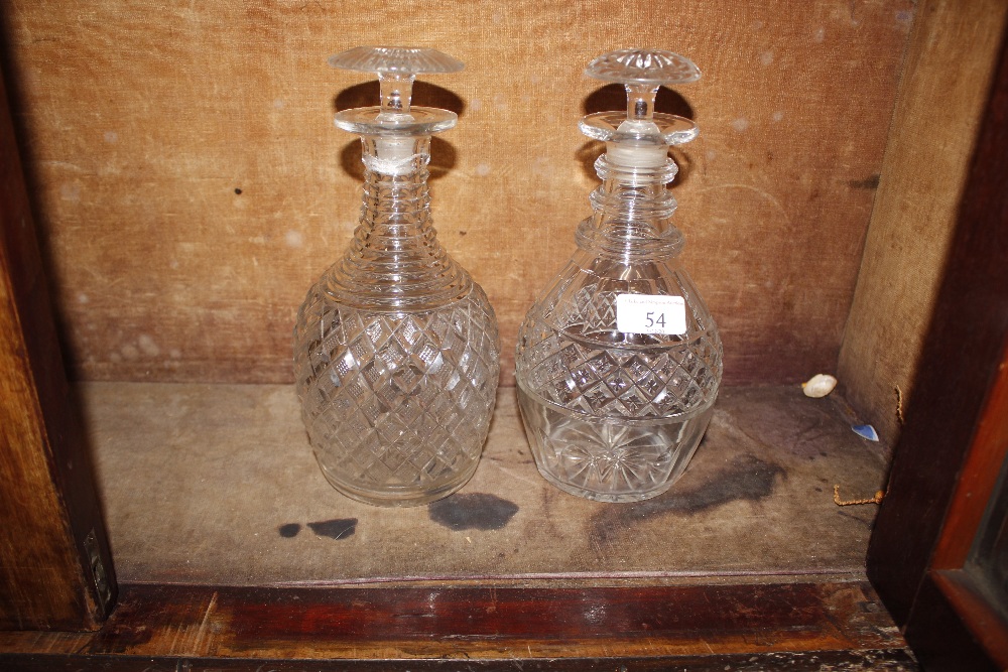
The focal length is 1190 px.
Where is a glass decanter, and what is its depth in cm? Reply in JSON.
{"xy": [398, 317], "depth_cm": 67.3}
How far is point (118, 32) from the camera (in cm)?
73.4
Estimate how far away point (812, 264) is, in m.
0.817
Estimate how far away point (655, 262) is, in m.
0.695
